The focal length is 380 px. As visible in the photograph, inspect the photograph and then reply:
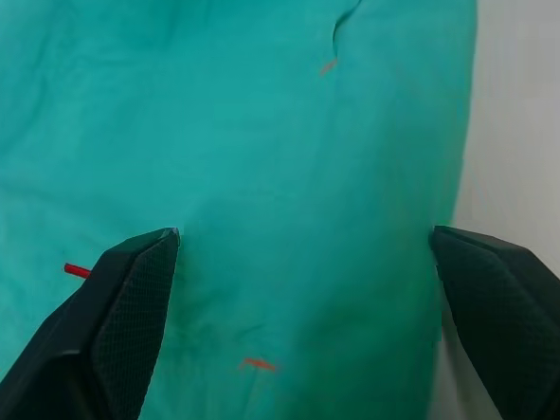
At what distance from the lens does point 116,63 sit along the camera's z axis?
15.3 centimetres

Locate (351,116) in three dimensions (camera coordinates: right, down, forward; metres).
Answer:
(0.020, -0.027, 0.106)

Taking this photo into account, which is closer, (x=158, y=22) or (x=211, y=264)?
(x=211, y=264)

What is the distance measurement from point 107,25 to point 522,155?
0.165 m

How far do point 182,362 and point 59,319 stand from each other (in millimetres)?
43

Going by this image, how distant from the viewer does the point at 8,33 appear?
0.161 m

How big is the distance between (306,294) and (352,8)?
0.304ft

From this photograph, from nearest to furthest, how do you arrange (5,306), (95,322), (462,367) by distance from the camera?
(95,322)
(462,367)
(5,306)

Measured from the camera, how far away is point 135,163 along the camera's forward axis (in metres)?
0.129

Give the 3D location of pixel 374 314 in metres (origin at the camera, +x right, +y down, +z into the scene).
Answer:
(0.023, 0.025, 0.090)

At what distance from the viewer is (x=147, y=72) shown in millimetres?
148

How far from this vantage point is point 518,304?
68mm

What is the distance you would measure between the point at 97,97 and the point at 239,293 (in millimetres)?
105

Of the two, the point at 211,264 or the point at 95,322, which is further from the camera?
the point at 211,264

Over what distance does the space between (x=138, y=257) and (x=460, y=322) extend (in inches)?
2.84

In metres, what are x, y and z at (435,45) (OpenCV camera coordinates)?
(0.047, -0.050, 0.112)

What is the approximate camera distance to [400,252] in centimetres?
9.4

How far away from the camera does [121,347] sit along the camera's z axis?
6.7 cm

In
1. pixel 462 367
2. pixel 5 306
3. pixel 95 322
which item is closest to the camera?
pixel 95 322

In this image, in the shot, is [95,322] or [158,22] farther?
[158,22]

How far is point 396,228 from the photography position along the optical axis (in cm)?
9.6

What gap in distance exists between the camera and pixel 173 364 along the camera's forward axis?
0.098 metres

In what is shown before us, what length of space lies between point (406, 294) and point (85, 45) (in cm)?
16.1
